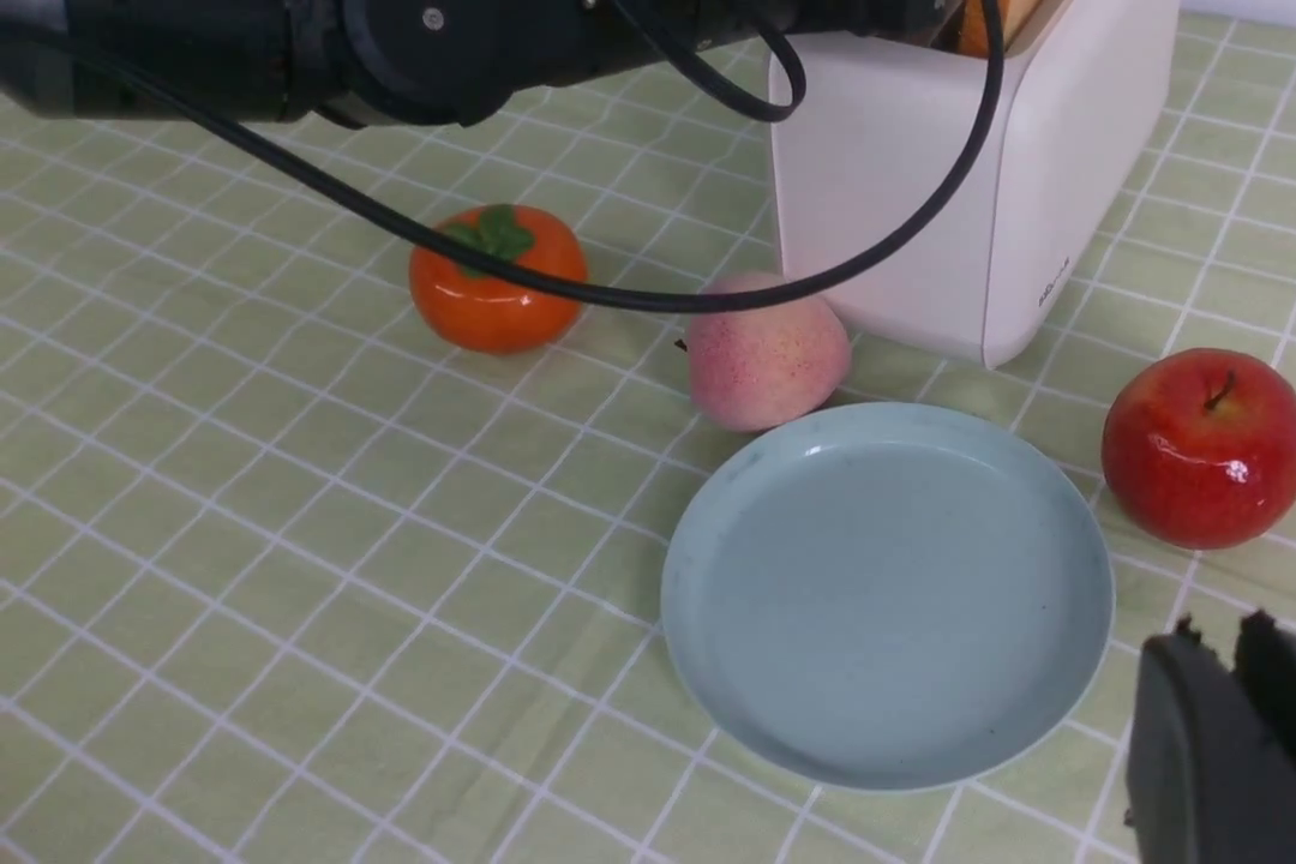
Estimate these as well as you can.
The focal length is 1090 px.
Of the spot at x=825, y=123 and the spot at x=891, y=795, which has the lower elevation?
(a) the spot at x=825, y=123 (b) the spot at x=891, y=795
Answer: (b)
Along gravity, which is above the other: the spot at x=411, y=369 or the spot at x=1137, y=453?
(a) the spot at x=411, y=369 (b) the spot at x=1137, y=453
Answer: (b)
